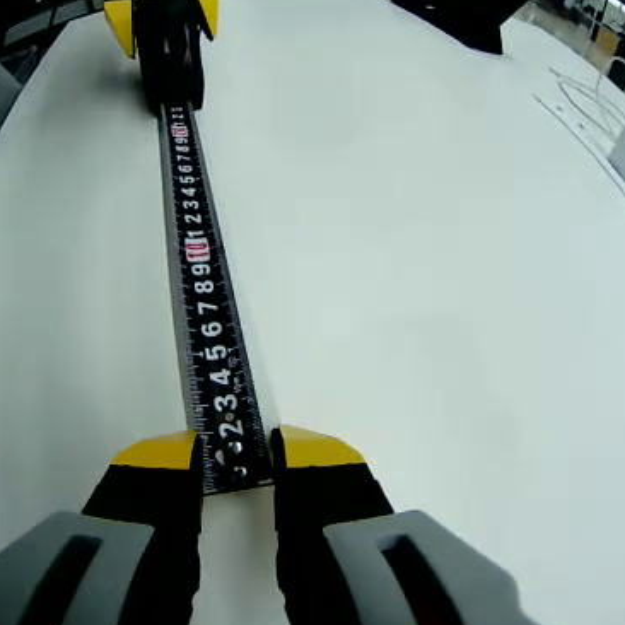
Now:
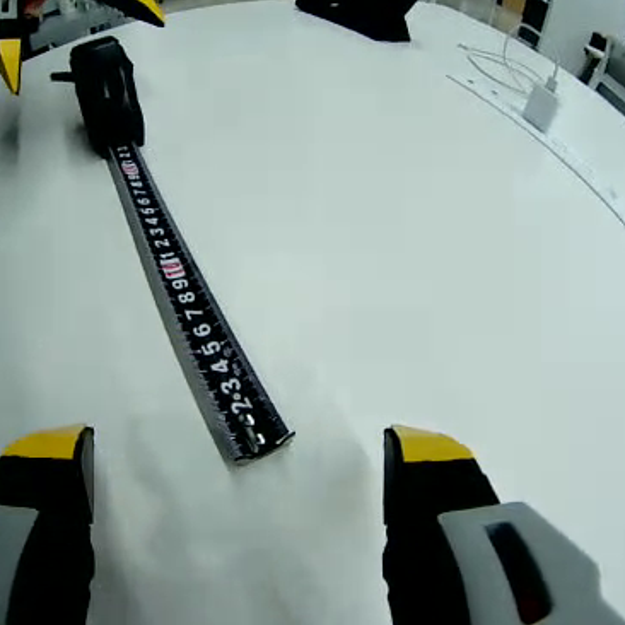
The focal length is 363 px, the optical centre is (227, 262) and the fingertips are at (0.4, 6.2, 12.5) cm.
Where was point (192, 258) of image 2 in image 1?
[221, 242]
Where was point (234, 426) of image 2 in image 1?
[216, 449]
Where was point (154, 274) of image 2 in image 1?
[174, 251]
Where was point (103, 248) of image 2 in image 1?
[134, 210]
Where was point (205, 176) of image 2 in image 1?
[260, 153]
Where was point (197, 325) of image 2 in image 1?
[207, 322]
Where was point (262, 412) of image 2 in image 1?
[250, 439]
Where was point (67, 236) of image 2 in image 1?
[98, 193]
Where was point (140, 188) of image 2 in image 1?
[185, 153]
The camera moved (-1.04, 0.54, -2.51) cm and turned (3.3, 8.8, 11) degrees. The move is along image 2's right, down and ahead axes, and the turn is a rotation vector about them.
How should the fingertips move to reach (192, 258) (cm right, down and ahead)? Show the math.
In image 1: (221, 242)
Lens distortion: small
With the camera's turn undone = (221, 242) rotated by (-3.3, -8.8, -11) degrees = (163, 270)
Shift in x = 163 − 192 = -29 px
Pixels from centre = 163 − 227 = -64 px
Depth = (focal length × move right − pixels from centre × move ahead) ÷ shift = (363 × (-1.04) − (-64) × (-2.51)) ÷ (-29) = (-377.52 − 160.64) ÷ (-29) = -538.16 ÷ (-29) = 18.6 cm
Right of the camera = (x − centre x) × depth ÷ focal length = (192 − 227) × 18.6 ÷ 363 = -1.8 cm
Down from the camera = (y − centre y) × depth ÷ focal length = (258 − 262) × 18.6 ÷ 363 = -0.2 cm
From the fingertips = (right, down, depth) − fingertips = (-1.8, -0.2, 18.6) − (0.4, 6.2, 12.5) = (-2.2, -6.4, 6.1) cm
Between the fingers? no
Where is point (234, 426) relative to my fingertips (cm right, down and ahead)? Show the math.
In image 1: (216, 449)
Lens distortion: significant, but it mostly cancels in the depth
With the camera's turn undone = (216, 449) rotated by (-3.3, -8.8, -11) degrees = (198, 482)
Shift in y = 482 − 426 = 56 px
Pixels from centre = 482 − 262 = 220 px
Depth = (focal length × move down − pixels from centre × move ahead) ÷ shift = (363 × 0.54 − 220 × (-2.51)) ÷ 56 = (196.02 − (-552.2)) ÷ 56 = 748.22 ÷ 56 = 13.4 cm
Right of the camera ≈ 0.3 cm
Down from the camera ≈ 6.5 cm
From the fingertips = (right, down, depth) − fingertips = (0.3, 6.5, 13.4) − (0.4, 6.2, 12.5) = (-0.1, 0.3, 0.9) cm
Between the fingers? maybe
